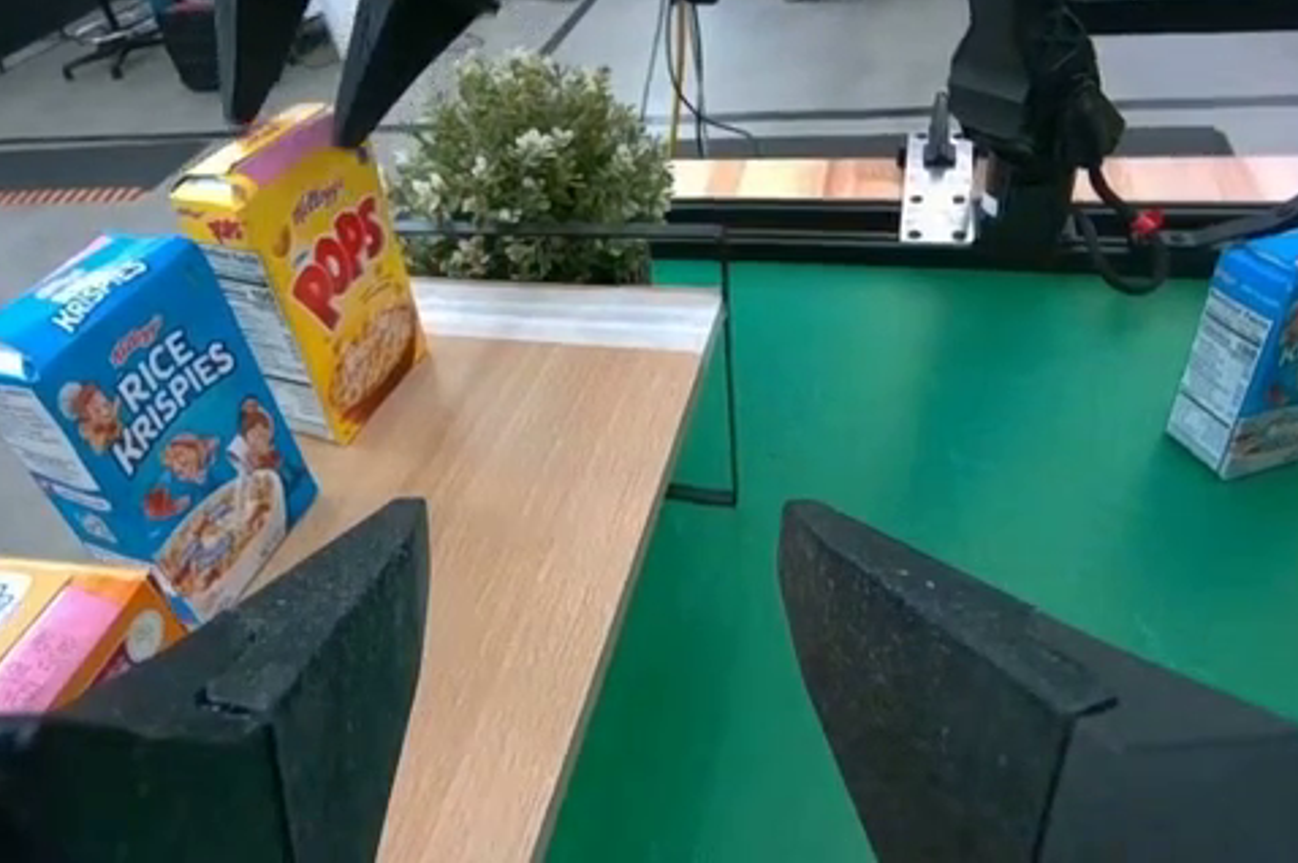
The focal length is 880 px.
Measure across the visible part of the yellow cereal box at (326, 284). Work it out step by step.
Actual span ≈ 12.7 cm
Opposite edges: (246, 137), (387, 394)
Apparent span = √((387 - 246)² + (394 - 137)²) = 293 px
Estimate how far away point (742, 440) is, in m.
0.546
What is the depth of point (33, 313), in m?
0.257
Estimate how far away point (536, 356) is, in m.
0.406
